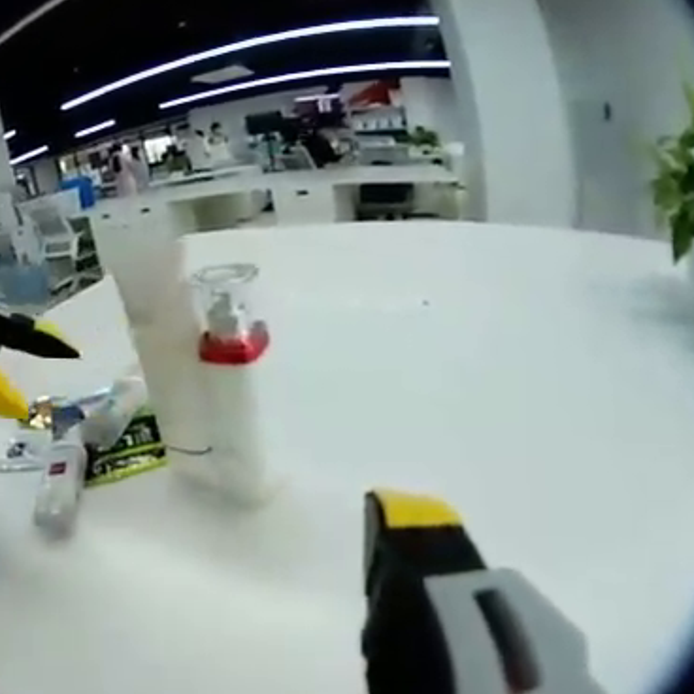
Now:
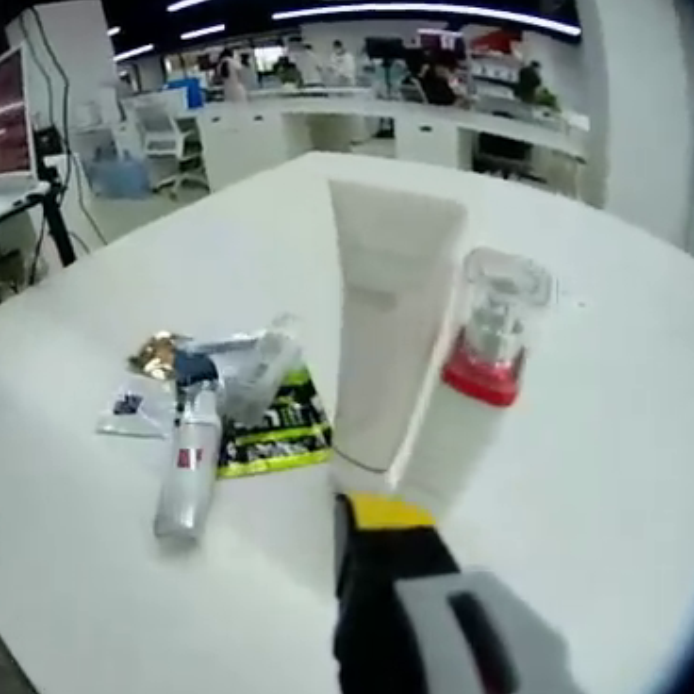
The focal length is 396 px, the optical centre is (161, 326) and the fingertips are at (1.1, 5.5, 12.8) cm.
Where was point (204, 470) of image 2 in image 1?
[69, 478]
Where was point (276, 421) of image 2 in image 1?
[130, 442]
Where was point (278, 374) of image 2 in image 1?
[127, 407]
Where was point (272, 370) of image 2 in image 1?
[120, 404]
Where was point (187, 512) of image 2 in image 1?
[54, 504]
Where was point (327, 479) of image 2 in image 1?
[173, 476]
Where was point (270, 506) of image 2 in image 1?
[127, 501]
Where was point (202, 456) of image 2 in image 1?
[67, 467]
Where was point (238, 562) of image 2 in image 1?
[106, 546]
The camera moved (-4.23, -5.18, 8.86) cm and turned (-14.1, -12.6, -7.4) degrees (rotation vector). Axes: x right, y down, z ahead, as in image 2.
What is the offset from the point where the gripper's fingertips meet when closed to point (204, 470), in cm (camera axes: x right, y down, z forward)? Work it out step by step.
Match in image 1: (69, 478)
Lens distortion: small
With the camera's turn undone = (69, 478) rotated by (14.1, 12.6, 7.4) degrees = (149, 365)
Shift in y = 365 − 470 = -105 px
Pixels from centre = 365 − 326 = 39 px
Depth = (focal length × move down − pixels from centre × move ahead) ÷ shift = (396 × (-5.18) − 39 × 8.86) ÷ (-105) = (-2051.28 − 345.54) ÷ (-105) = -2396.82 ÷ (-105) = 22.8 cm
Right of the camera ≈ 2.7 cm
Down from the camera ≈ 8.8 cm
Offset = (right, down, depth) − fingertips = (2.7, 8.8, 22.8) − (1.1, 5.5, 12.8) = (1.6, 3.3, 10.0) cm
If I closed now, would that point be between the fingertips? no
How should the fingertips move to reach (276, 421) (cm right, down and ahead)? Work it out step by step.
Match in image 1: (130, 442)
Lens distortion: small
With the camera's turn undone = (130, 442) rotated by (14.1, 12.6, 7.4) degrees = (209, 342)
Shift in y = 342 − 421 = -79 px
Pixels from centre = 342 − 326 = 16 px
Depth = (focal length × move down − pixels from centre × move ahead) ÷ shift = (396 × (-5.18) − 16 × 8.86) ÷ (-79) = (-2051.28 − 141.76) ÷ (-79) = -2193.04 ÷ (-79) = 27.8 cm
Right of the camera ≈ 8.5 cm
Down from the camera ≈ 7.0 cm
Offset = (right, down, depth) − fingertips = (8.5, 7.0, 27.8) − (1.1, 5.5, 12.8) = (7.4, 1.5, 15.0) cm
If I closed now, would that point be between the fingertips? no
